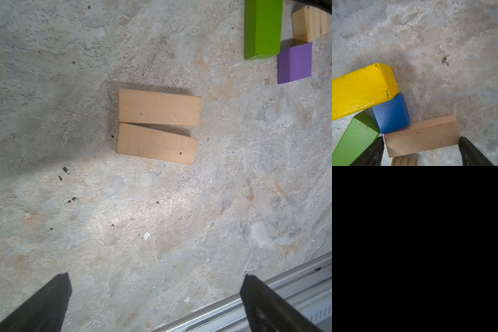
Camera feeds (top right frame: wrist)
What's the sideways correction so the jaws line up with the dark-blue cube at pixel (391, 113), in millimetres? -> left 26 millimetres
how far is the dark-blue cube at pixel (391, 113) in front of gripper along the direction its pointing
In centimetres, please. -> 0.8 centimetres
